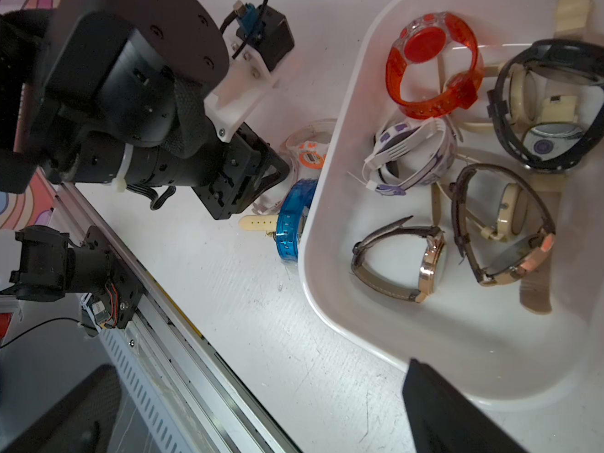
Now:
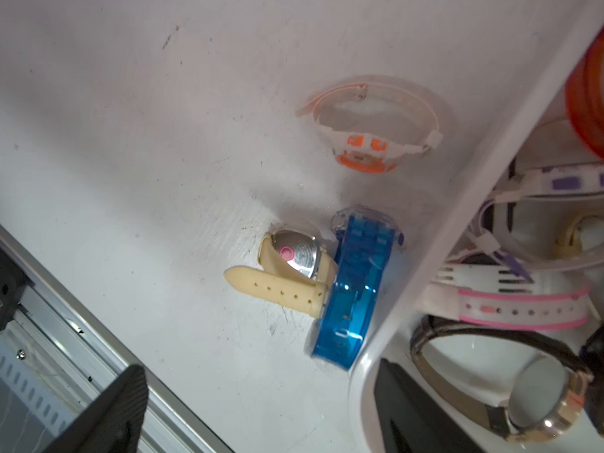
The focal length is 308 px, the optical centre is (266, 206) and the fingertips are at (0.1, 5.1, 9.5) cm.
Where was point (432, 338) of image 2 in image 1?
[363, 255]
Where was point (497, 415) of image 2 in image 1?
[415, 292]
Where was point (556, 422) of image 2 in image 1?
[426, 266]
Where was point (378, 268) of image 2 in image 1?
[307, 197]
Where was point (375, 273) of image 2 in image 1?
[304, 199]
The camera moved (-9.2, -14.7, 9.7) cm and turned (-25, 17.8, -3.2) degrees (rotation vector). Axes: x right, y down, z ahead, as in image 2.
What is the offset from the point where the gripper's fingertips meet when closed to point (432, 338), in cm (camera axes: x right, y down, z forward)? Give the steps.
In image 1: (363, 255)
Lens distortion: small
Without the rotation = (363, 255) rotated by (25, -17.8, 3.2) degrees = (265, 120)
Shift in y = 120 − 338 = -218 px
Pixels from centre = 120 − 206 = -86 px
Depth = (focal length × move down − pixels from centre × move ahead) ÷ shift = (308 × (-14.7) − (-86) × 9.7) ÷ (-218) = (-4527.6 − (-834.2)) ÷ (-218) = -3693.4 ÷ (-218) = 16.9 cm
Right of the camera ≈ 9.1 cm
Down from the camera ≈ 6.9 cm
Offset = (right, down, depth) − fingertips = (9.1, 6.9, 16.9) − (0.1, 5.1, 9.5) = (9.0, 1.8, 7.4) cm
Would closing now pinch that exact spot? no
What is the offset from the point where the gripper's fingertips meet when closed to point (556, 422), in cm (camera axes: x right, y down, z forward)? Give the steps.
In image 1: (426, 266)
Lens distortion: small
Without the rotation = (426, 266) rotated by (25, -17.8, 3.2) degrees = (318, 135)
Shift in y = 135 − 422 = -287 px
Pixels from centre = 135 − 206 = -71 px
Depth = (focal length × move down − pixels from centre × move ahead) ÷ shift = (308 × (-14.7) − (-71) × 9.7) ÷ (-287) = (-4527.6 − (-688.7)) ÷ (-287) = -3838.9 ÷ (-287) = 13.4 cm
Right of the camera ≈ 12.7 cm
Down from the camera ≈ 8.8 cm
Offset = (right, down, depth) − fingertips = (12.7, 8.8, 13.4) − (0.1, 5.1, 9.5) = (12.6, 3.7, 3.9) cm
Would closing now pinch that exact spot? no
